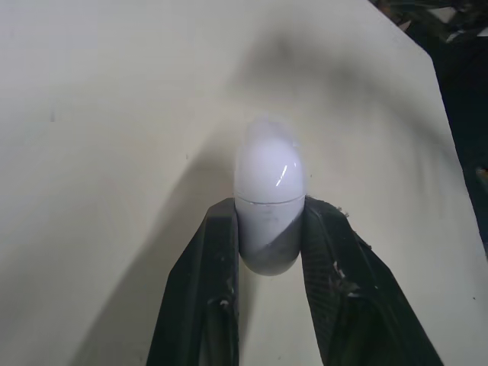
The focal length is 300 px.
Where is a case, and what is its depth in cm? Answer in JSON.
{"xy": [268, 210], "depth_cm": 7.7}
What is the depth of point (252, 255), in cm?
8.3
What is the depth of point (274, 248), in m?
0.081
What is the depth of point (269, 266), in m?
0.084
